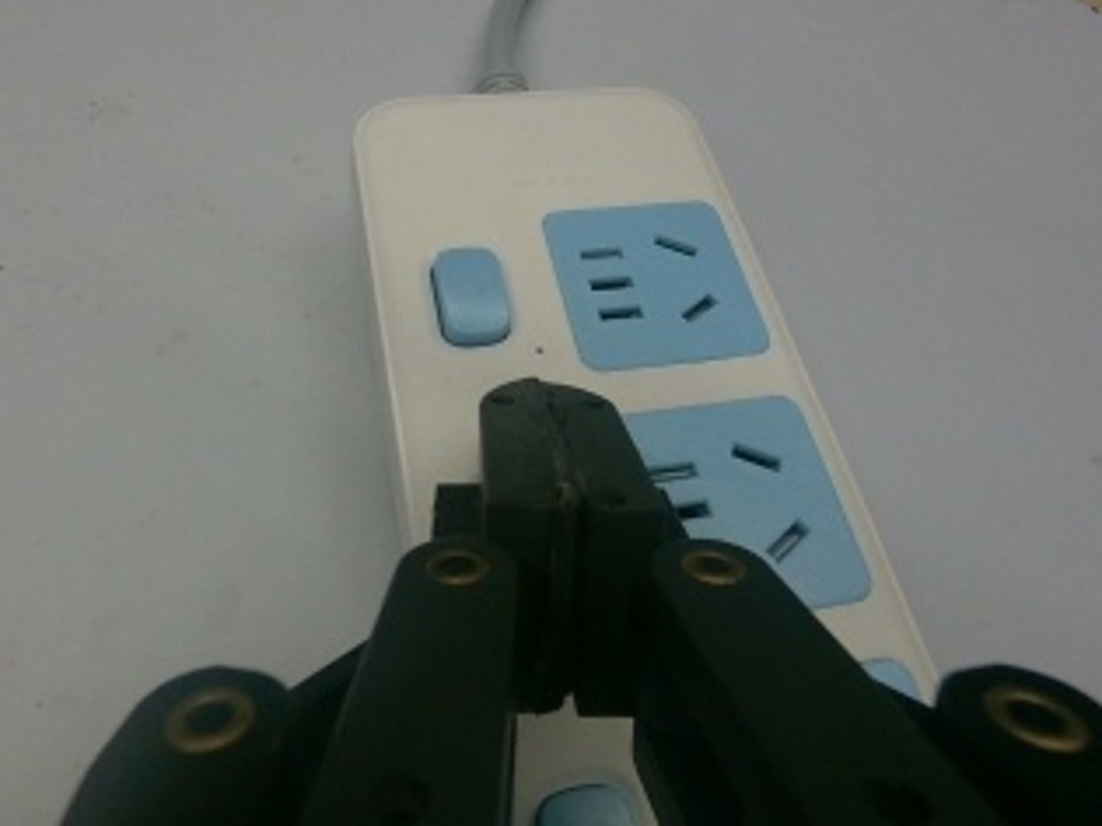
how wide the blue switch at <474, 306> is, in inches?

The width across the blue switch at <474, 306> works out to 0.5 inches.

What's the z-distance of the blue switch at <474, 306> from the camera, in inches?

Measured from the camera, the blue switch at <474, 306> is 4.9 inches away.

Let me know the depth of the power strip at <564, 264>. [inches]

The z-distance from the camera to the power strip at <564, 264> is 5.2 inches.

